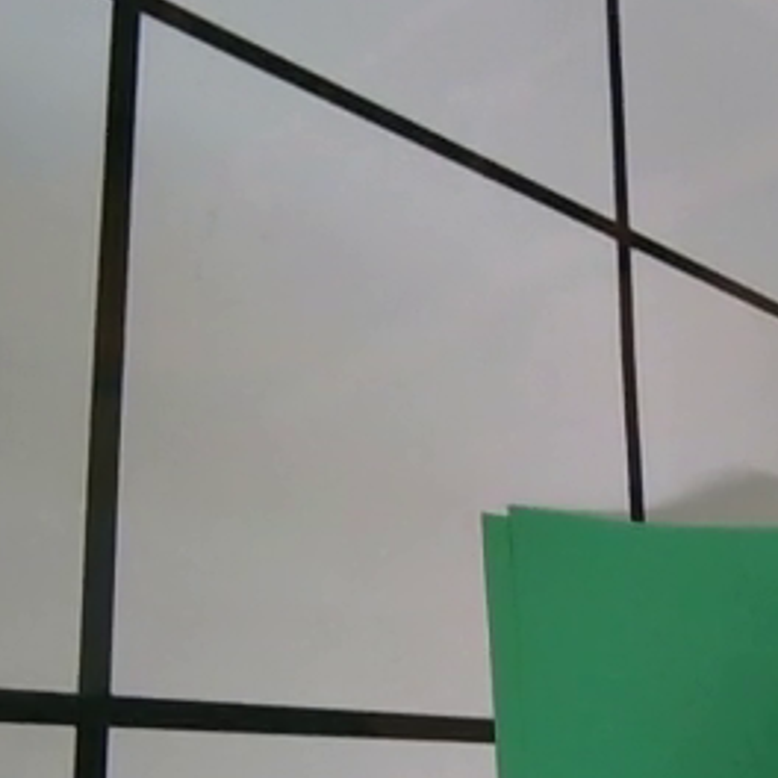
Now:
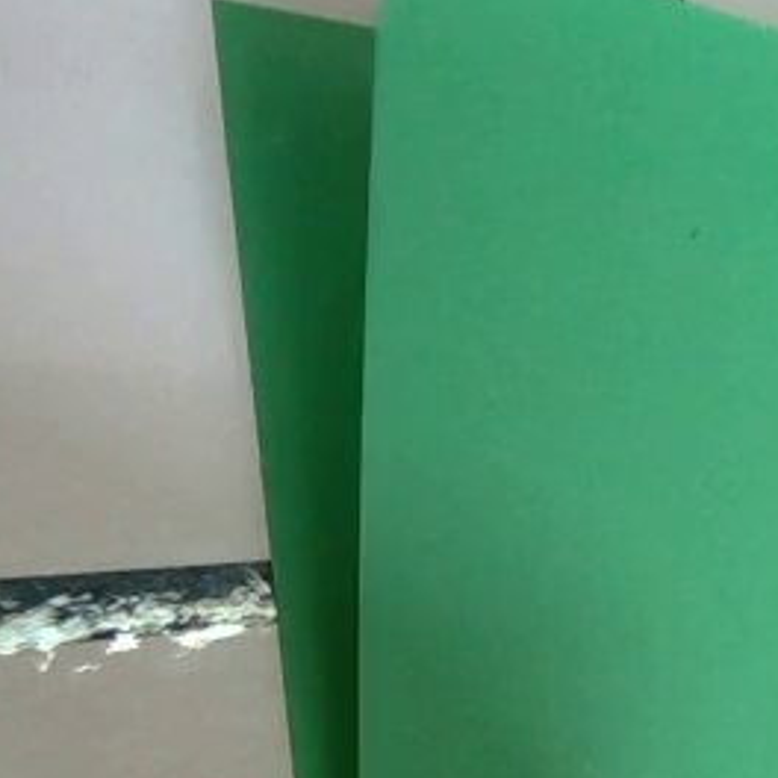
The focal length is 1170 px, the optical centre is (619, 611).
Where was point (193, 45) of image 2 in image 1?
[475, 522]
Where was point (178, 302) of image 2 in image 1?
[468, 614]
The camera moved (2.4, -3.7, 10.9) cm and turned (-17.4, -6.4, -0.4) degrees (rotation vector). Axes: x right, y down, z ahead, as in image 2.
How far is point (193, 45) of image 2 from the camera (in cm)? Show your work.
In image 1: (475, 522)
Lens distortion: small
With the camera's turn undone = (475, 522) rotated by (17.4, 6.4, 0.4) degrees = (604, 145)
Shift in x = 604 - 193 = 411 px
Pixels from centre = 604 - 619 = -15 px
Depth = (focal length * move right - pixels from centre * move ahead) / shift = (1170 * 2.4 - (-15) * 10.9) / 411 = (2808 - (-163.5)) / 411 = 2971.5 / 411 = 7.2 cm
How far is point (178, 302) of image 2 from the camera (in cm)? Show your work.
In image 1: (468, 614)
Lens distortion: small
With the camera's turn undone = (468, 614) rotated by (17.4, 6.4, 0.4) degrees = (598, 248)
Shift in x = 598 - 178 = 420 px
Pixels from centre = 598 - 619 = -21 px
Depth = (focal length * move right - pixels from centre * move ahead) / shift = (1170 * 2.4 - (-21) * 10.9) / 420 = (2808 - (-228.9)) / 420 = 3036.9 / 420 = 7.2 cm
